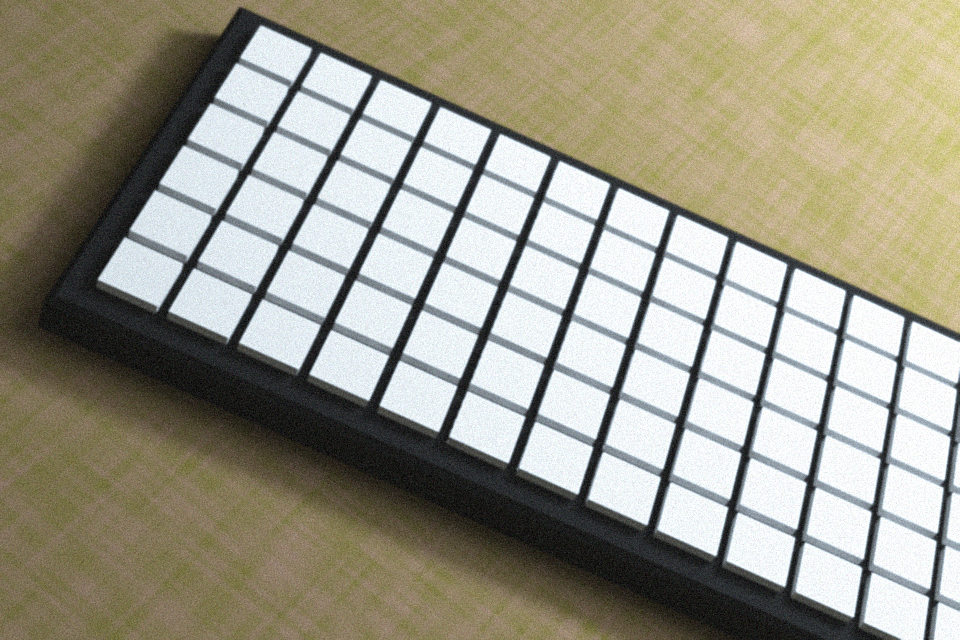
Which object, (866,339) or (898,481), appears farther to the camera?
(866,339)

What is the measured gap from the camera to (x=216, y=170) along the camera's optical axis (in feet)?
1.545

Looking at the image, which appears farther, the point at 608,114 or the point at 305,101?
the point at 608,114

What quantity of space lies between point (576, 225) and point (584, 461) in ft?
0.268

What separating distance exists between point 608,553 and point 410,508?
0.051 m

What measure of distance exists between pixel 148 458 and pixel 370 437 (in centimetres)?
5.4

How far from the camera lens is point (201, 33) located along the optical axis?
0.527 m

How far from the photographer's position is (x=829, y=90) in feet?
1.987

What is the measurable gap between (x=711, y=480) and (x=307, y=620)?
0.370 feet

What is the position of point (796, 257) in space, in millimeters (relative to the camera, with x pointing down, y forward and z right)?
(-19, 547, 98)

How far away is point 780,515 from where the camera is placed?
457 mm

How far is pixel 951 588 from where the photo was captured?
18.09 inches

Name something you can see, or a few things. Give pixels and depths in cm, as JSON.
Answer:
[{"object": "keyboard", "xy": [532, 346], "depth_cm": 46.7}]

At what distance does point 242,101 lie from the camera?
0.490 m

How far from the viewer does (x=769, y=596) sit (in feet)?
1.454

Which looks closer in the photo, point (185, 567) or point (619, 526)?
point (185, 567)

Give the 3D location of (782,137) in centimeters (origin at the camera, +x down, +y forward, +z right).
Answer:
(-6.0, 58.2, 9.9)

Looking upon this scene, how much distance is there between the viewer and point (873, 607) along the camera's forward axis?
44.7 cm
